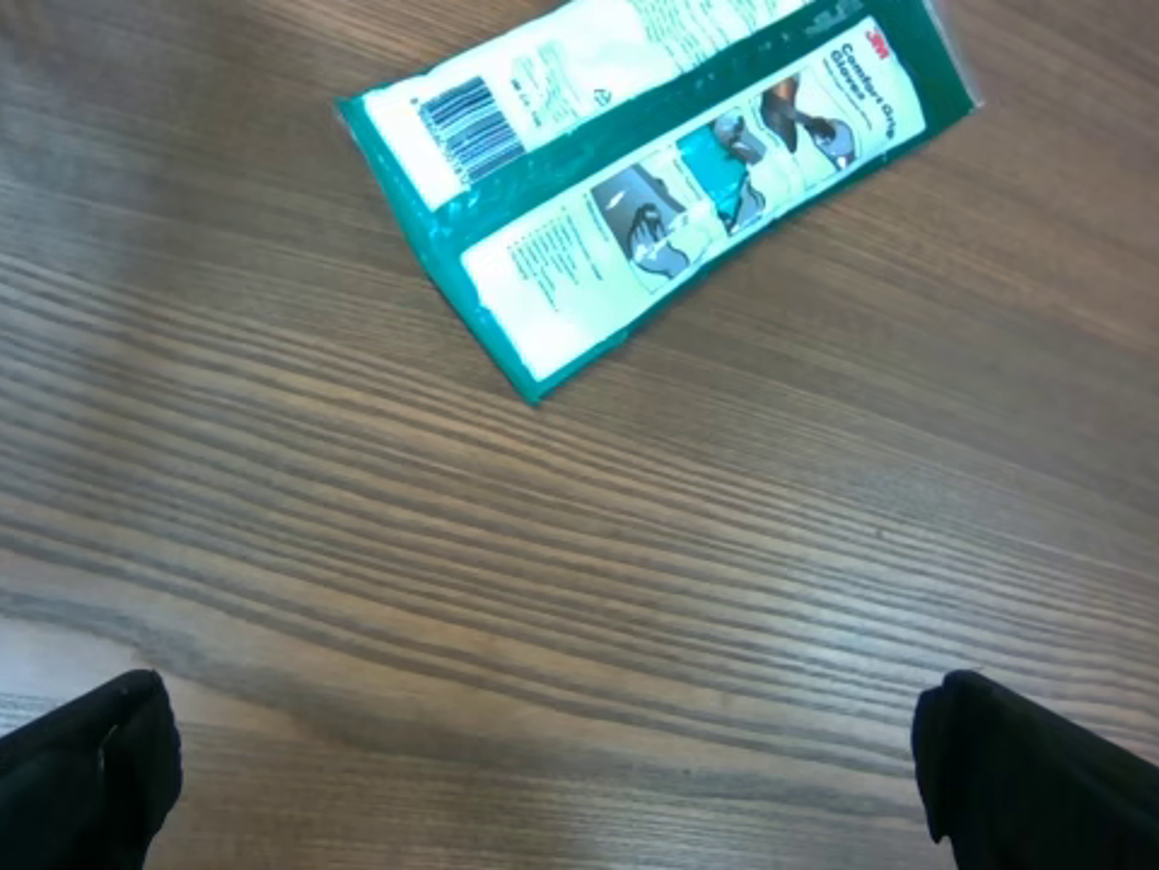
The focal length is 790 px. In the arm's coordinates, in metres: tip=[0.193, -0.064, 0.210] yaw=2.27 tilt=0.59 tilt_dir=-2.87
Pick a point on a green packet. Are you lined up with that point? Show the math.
Green packet: pixel (595, 148)
Spot straight below the gripper: (400, 559)
Gap right in the image ≈ 0.073 m
Gap up in the image ≈ 0.170 m
Image right, in the arm's axes = (cos(yaw), sin(yaw)) = (cos(2.27), sin(2.27)) = (-0.644, 0.765)
Image up, in the arm's axes = (-sin(yaw), cos(yaw)) = (-0.765, -0.644)
Move = gap right · image right + gap up · image up = 0.073 · (-0.644, 0.765) + 0.170 · (-0.765, -0.644) = (-0.177, -0.054) m
Goal = tip + move = (0.193, -0.064) + (-0.177, -0.054) = (0.016, -0.118) m
Distance to move = √((-0.177)² + (-0.054)²) = 0.185 m
Lined up (within 0.02 m)? 0.185 ≥ 0.02, so no
